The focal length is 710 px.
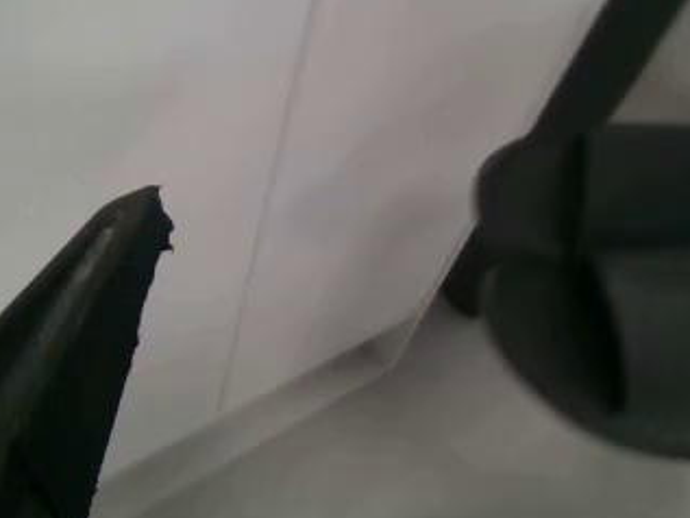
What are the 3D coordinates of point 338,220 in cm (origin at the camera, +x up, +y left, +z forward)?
(1.9, 0.3, 35.5)

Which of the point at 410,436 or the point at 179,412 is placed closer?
the point at 179,412

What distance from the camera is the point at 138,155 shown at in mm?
245

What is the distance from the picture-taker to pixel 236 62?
247 millimetres

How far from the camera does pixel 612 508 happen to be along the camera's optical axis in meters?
0.791

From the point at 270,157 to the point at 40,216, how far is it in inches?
3.71

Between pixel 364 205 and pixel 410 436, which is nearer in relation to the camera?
pixel 364 205

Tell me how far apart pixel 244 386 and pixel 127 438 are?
75mm

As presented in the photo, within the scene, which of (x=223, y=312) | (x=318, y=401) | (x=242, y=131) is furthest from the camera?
(x=318, y=401)

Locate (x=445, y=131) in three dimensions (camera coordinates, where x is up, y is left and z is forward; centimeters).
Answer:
(6.7, -5.3, 36.7)

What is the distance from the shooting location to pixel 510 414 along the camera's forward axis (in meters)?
0.840

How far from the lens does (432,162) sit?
37.8 cm

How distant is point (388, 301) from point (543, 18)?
0.648ft

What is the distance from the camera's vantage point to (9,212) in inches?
8.79

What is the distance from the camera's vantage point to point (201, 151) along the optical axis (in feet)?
0.866

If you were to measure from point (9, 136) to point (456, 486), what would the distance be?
66.3cm

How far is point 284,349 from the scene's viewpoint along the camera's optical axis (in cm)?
42.1

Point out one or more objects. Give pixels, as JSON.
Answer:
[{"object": "black slippers", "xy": [641, 307]}]
